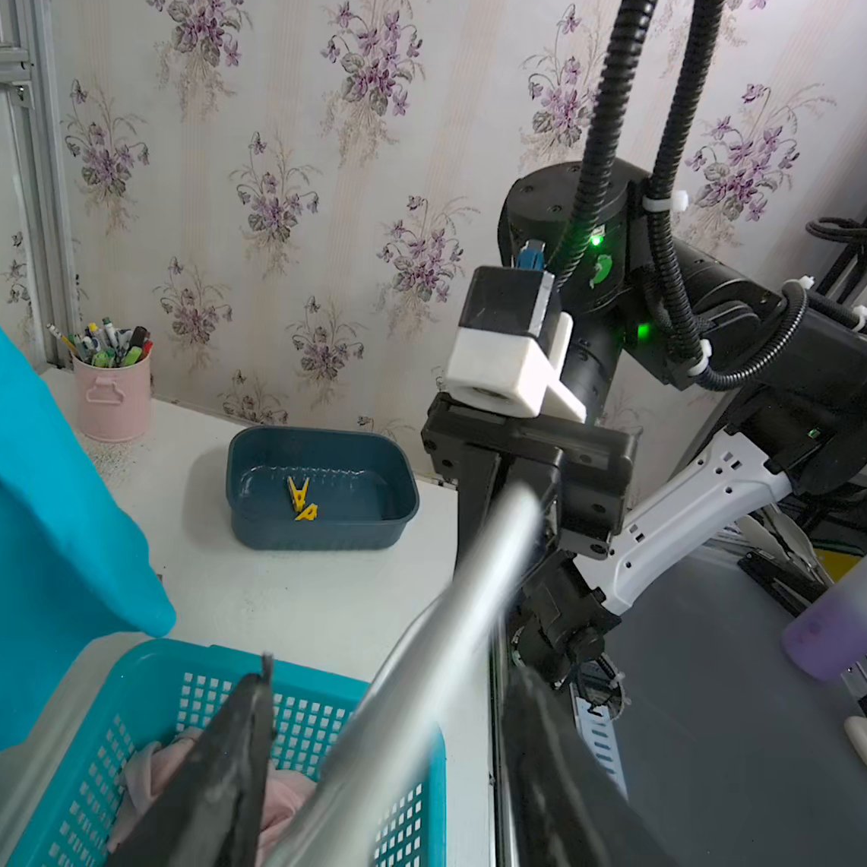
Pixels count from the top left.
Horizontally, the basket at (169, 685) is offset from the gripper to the left.
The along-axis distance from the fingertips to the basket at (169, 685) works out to 208 millimetres.
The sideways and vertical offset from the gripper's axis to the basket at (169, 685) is 177 millimetres to the left and 284 millimetres down.
